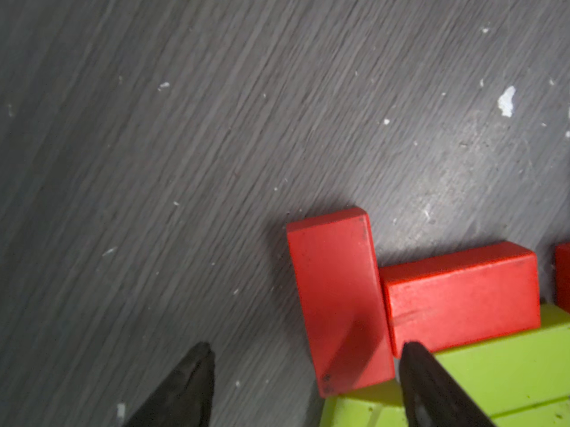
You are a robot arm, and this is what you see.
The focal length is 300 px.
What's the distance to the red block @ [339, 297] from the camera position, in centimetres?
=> 10.5cm
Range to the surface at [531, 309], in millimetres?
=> 107mm
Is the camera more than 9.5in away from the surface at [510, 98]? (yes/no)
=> no
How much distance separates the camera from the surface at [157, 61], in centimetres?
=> 10.5cm
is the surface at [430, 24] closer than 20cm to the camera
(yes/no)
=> yes
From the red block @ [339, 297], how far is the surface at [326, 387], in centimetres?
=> 3.2cm
